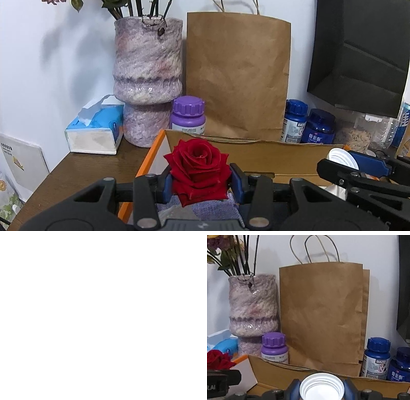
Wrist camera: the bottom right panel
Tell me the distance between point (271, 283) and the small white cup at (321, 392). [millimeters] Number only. 325
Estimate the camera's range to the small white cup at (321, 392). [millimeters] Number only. 122
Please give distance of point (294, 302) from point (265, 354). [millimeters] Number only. 135
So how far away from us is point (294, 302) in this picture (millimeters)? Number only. 397
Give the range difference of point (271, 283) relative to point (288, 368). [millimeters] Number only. 91
